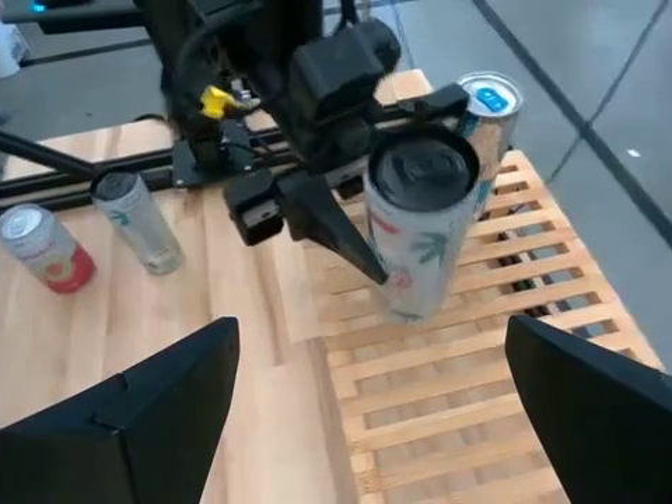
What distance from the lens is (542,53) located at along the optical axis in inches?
89.15

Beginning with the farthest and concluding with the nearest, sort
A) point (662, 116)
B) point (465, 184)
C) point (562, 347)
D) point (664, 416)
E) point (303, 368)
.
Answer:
point (662, 116) > point (303, 368) > point (465, 184) > point (562, 347) > point (664, 416)

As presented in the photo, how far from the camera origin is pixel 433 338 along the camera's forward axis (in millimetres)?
379

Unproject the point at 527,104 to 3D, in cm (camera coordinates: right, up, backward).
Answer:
(85.9, 66.3, -204.0)

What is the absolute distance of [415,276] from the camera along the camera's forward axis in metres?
0.281

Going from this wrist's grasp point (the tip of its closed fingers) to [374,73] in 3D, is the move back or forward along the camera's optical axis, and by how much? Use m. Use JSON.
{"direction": "forward", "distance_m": 0.154}

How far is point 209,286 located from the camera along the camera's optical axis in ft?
2.024

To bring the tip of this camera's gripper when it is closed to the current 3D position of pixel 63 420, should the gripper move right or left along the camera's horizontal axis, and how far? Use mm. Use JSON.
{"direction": "left", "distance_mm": 47}

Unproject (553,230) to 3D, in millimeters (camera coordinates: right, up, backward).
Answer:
(208, 21, -433)

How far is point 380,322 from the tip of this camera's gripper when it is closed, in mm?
285

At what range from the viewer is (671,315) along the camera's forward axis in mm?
1407

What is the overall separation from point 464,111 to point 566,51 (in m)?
2.401

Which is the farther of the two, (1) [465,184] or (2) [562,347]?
(1) [465,184]

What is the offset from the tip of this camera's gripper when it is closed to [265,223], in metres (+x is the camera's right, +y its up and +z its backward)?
(-0.057, 0.038, -0.191)

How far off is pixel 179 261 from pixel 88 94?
207.9cm

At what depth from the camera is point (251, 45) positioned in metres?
0.312

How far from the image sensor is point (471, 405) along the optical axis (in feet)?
1.127

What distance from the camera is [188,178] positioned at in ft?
2.311

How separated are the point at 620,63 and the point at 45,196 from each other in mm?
2486

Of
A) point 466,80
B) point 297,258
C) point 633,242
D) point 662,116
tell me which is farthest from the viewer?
point 662,116

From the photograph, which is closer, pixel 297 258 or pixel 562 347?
pixel 562 347

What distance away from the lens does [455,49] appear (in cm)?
232.7

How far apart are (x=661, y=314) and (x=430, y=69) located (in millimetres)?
1480

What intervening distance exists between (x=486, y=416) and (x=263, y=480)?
0.261m

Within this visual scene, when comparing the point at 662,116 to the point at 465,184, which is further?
the point at 662,116

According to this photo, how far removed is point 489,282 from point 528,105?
1916 millimetres

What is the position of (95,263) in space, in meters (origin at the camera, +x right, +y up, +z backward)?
(-0.345, -0.017, -0.649)
